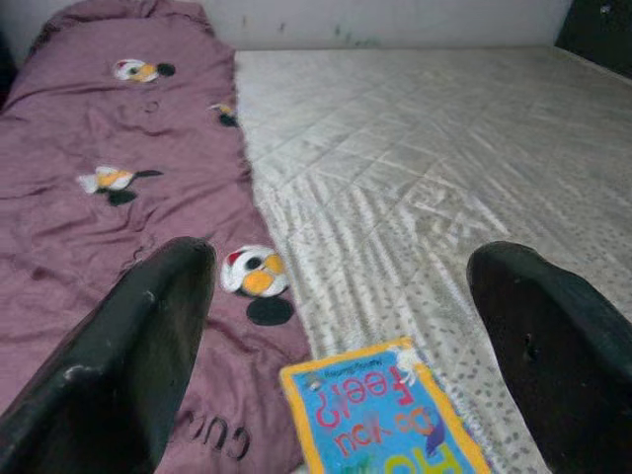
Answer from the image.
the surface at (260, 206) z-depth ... 25.9in.
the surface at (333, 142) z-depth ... 32.9in.
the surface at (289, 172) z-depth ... 29.2in.
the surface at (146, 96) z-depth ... 34.4in.
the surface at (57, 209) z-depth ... 23.1in.
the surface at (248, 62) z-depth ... 46.3in.
